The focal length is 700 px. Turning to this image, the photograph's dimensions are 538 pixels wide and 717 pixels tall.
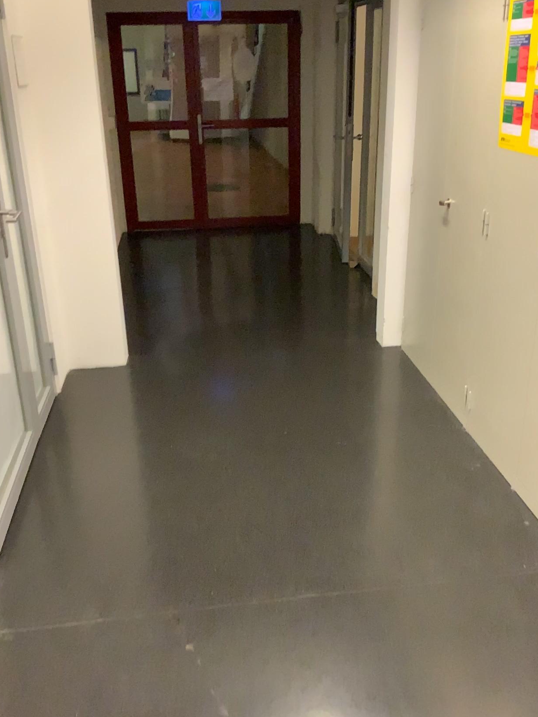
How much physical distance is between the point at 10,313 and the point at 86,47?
1372mm

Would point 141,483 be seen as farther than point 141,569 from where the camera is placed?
Yes

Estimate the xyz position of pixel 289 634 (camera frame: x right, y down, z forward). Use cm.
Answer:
(6, 82, 210)

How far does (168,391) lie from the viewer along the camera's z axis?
3651 millimetres

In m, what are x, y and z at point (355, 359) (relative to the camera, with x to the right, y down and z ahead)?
(0.49, 0.00, 3.96)

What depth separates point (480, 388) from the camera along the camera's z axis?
3.04 metres

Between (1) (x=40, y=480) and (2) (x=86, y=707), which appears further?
(1) (x=40, y=480)

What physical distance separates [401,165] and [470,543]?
6.60 ft

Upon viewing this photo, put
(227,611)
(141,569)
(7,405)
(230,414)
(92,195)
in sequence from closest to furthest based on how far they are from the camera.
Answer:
(227,611) → (141,569) → (7,405) → (230,414) → (92,195)

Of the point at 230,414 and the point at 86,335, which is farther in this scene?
the point at 86,335

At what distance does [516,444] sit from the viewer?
2.68 m

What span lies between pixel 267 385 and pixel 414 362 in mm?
832

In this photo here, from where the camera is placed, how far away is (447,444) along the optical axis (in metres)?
3.07

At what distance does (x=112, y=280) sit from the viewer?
390cm

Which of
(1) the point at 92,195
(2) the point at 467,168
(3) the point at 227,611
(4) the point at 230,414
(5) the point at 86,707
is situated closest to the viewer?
(5) the point at 86,707

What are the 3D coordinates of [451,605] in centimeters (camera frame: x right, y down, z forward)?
(57, 77, 219)

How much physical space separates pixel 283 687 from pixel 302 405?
5.54 feet

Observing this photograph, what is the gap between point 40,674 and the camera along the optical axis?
1.98 meters

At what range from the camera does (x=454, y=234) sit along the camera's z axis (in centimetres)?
318

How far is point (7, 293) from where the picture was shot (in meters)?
2.93

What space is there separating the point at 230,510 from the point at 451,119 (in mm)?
1961

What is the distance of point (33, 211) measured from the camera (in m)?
3.34

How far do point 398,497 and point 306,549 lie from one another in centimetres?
48
